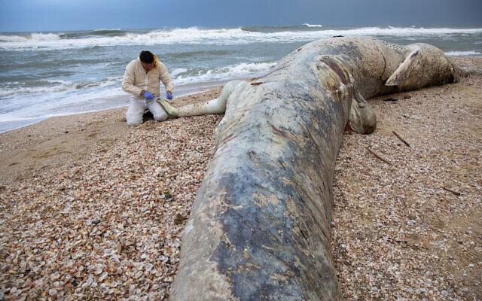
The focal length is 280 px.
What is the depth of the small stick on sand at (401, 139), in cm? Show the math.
Edge pixels: (392, 131), (411, 147)
True size: about 35.2 cm
Size in pixels = sqrt((411 - 392)^2 + (147 - 131)^2) = 25 px
Depth = focal length * true size / size in pixels = 280 * 35.2 / 25 = 394.2 cm
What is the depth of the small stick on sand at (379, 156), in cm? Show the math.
Edge pixels: (366, 148), (392, 165)
True size: about 38.5 cm
Size in pixels = sqrt((392 - 366)^2 + (165 - 148)^2) = 31 px
Depth = focal length * true size / size in pixels = 280 * 38.5 / 31 = 347.7 cm
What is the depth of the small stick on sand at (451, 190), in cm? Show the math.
Edge pixels: (442, 187), (461, 195)
True size: about 20.1 cm
Size in pixels = sqrt((461 - 442)^2 + (195 - 187)^2) = 21 px
Depth = focal length * true size / size in pixels = 280 * 20.1 / 21 = 268.0 cm
